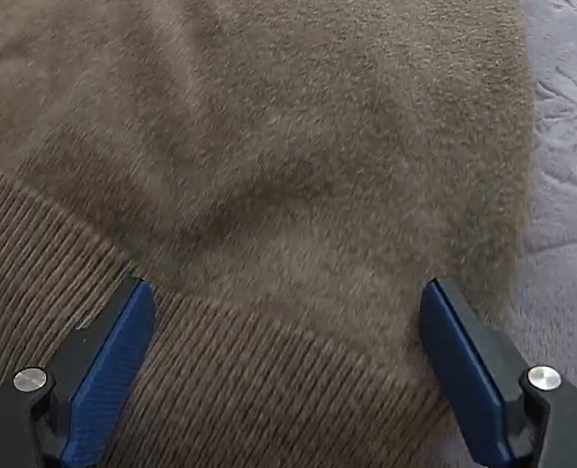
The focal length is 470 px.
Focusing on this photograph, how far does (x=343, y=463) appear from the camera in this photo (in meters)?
0.102

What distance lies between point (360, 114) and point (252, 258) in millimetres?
60

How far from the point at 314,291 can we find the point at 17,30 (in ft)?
0.524

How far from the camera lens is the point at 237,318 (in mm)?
115

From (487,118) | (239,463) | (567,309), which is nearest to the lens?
(239,463)

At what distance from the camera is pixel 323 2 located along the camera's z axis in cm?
17.0

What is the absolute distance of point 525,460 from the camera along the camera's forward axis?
0.207 feet

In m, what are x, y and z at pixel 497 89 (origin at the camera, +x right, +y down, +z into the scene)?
(0.079, -0.052, 0.155)

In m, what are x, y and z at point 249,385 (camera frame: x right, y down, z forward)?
(-0.009, 0.037, 0.108)

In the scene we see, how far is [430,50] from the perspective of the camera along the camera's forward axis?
0.532 ft

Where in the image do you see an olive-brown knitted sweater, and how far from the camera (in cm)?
(260, 69), 15.1 cm

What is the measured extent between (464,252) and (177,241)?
0.081 metres

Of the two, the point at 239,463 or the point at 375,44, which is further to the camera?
the point at 375,44

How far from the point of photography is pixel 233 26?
15.9 centimetres

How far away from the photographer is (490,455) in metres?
0.069

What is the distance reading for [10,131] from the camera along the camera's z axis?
0.444 ft

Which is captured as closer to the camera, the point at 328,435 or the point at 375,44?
the point at 328,435

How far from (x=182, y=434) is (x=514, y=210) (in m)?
0.114
